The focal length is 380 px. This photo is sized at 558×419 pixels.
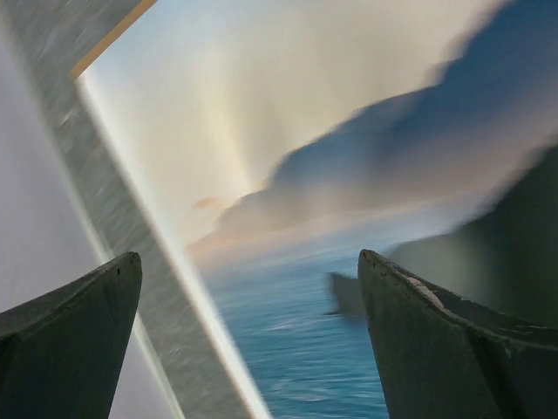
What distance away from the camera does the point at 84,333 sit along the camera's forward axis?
0.094 meters

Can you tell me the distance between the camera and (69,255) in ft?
1.157

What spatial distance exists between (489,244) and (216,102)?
6.07 inches

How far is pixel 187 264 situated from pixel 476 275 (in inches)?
7.02

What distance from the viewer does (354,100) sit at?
0.587ft

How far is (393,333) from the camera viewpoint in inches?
4.47

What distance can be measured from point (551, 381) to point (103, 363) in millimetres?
105

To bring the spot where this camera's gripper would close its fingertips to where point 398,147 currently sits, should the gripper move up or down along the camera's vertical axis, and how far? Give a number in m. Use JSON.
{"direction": "up", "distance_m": 0.048}

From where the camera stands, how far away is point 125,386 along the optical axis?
0.351 metres

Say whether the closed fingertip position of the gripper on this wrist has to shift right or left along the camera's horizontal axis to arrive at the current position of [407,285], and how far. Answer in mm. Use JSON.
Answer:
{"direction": "right", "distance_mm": 48}

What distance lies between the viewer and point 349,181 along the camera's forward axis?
0.194m

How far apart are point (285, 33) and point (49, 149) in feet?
0.718

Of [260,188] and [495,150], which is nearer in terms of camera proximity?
[495,150]

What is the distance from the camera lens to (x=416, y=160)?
0.581 feet

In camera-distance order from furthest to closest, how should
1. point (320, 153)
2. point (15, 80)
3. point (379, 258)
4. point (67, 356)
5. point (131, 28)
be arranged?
1. point (15, 80)
2. point (131, 28)
3. point (320, 153)
4. point (379, 258)
5. point (67, 356)

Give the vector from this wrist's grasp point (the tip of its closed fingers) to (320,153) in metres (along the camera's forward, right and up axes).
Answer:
(0.046, 0.033, 0.048)

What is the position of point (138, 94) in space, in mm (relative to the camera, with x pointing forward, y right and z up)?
(229, -88, 71)

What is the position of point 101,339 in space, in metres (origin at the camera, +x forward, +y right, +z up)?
(0.105, -0.051, -0.037)

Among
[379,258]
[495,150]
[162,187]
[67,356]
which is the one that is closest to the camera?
[67,356]

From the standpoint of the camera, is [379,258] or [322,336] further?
[322,336]

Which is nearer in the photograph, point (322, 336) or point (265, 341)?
point (322, 336)

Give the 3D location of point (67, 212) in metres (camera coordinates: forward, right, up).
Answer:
(0.352, -0.206, -0.003)

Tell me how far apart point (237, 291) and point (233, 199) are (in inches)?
2.60

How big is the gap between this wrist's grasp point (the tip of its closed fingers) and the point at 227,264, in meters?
0.103

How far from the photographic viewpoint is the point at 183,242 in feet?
0.850

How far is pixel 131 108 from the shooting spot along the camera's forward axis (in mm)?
236

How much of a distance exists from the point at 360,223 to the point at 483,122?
7.1 cm
